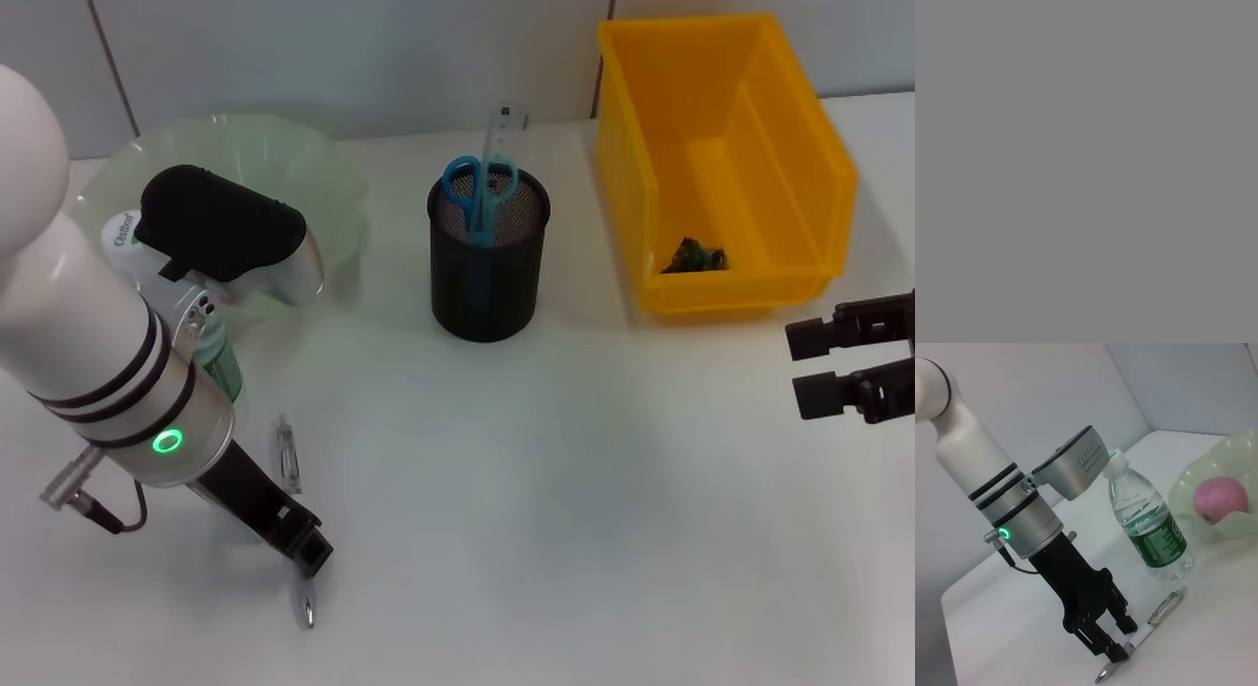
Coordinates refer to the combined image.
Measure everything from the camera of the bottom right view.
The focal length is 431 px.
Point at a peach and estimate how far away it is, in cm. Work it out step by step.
Position in the image: (1221, 499)
Edges: (1194, 507), (1243, 489)
Apparent span = √((1243 − 1194)² + (507 − 489)²) = 52 px
True span ≈ 6.6 cm
Distance from the camera = focal length × true span ÷ apparent span = 431 × 6.6 ÷ 52 = 54.7 cm
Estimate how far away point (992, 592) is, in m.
0.783
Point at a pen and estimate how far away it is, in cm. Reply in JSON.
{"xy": [1167, 606], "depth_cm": 51.1}
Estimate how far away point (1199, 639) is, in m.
0.451
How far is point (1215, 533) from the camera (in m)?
0.581
